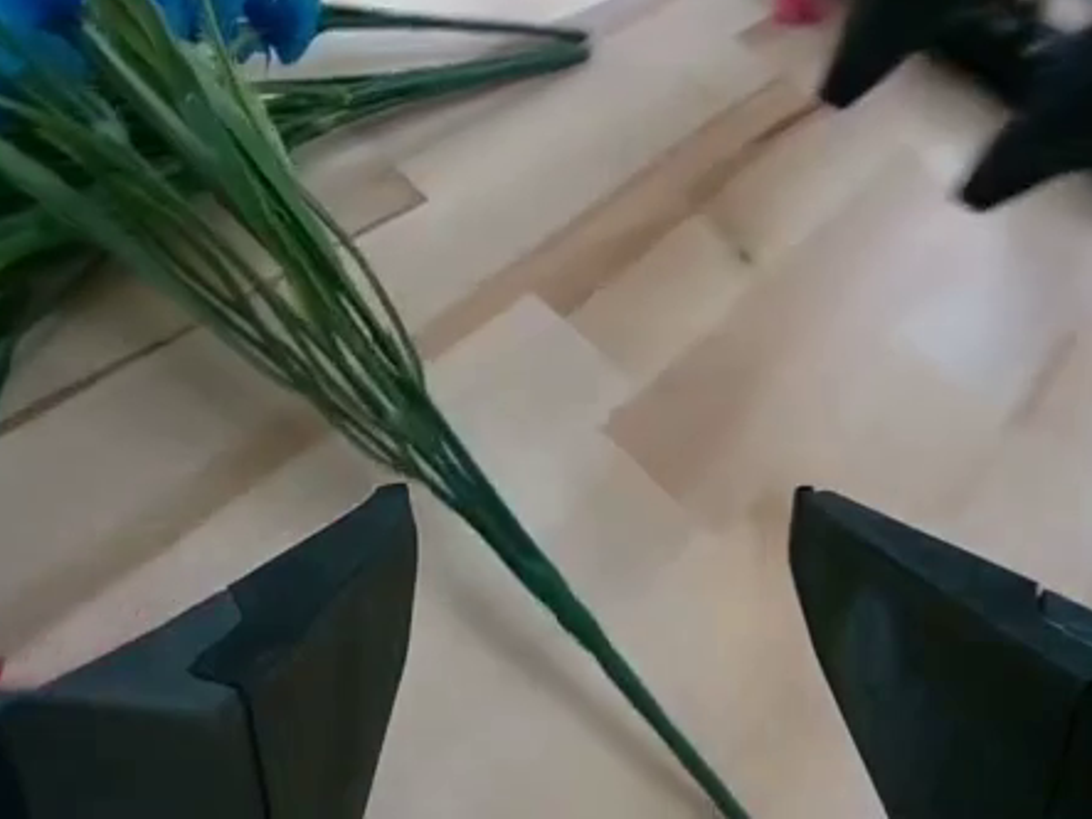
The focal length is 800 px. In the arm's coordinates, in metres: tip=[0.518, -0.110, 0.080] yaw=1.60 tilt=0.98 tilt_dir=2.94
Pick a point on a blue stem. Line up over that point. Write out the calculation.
Blue stem: at (484, 524)
Going straight down, the gripper lands at: (468, 668)
Gap right in the image ~ -0.003 m
Gap up in the image ~ 0.023 m
Image right, in the arm's axes = (cos(yaw), sin(yaw)) = (cos(1.60), sin(1.60)) = (-0.029, 1.000)
Image up, in the arm's axes = (-sin(yaw), cos(yaw)) = (-1.000, -0.029)
Move = gap right * image right + gap up * image up = -0.003 * (-0.029, 1.000) + 0.023 * (-1.000, -0.029) = (-0.023, -0.004) m
Goal = tip + move = (0.518, -0.110) + (-0.023, -0.004) = (0.495, -0.114) m
Distance to move = sqrt((-0.023)**2 + (-0.004)**2) = 0.023 m
Lined up before the move (within 0.02 m)? 0.023 >= 0.02, so no
